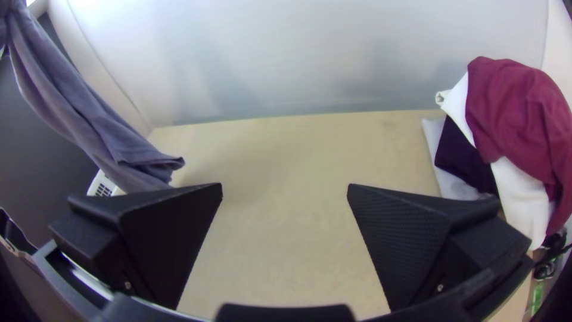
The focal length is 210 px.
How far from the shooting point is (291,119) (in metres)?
0.504

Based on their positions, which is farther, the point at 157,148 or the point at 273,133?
the point at 157,148

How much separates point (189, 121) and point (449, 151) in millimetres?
979

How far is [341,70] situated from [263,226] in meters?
0.419

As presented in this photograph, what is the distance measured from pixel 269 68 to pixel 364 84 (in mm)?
271

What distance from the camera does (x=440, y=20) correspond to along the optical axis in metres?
0.310

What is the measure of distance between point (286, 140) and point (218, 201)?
365 millimetres

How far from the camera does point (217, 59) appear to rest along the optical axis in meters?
0.582

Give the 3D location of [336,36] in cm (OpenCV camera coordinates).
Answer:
(12.1, -24.0, 43.9)

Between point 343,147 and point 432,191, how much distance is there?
0.194 meters

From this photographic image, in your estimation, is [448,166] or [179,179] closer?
[448,166]

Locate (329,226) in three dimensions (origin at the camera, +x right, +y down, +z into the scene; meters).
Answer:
(0.070, 0.145, 0.302)

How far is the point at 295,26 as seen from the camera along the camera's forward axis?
0.447m

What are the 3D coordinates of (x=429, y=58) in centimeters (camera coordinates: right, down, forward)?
(35.9, -19.7, 39.2)

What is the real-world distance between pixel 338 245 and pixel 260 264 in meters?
0.132

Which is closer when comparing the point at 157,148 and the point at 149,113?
the point at 157,148

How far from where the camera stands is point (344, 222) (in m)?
0.299

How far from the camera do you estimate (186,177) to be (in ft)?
1.630

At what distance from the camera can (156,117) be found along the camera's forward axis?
98.1 centimetres

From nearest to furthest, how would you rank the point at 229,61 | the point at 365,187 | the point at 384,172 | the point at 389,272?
the point at 389,272
the point at 365,187
the point at 384,172
the point at 229,61

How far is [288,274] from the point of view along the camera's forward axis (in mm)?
268

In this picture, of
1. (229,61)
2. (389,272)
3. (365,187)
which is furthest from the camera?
(229,61)

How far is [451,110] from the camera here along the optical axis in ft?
0.774
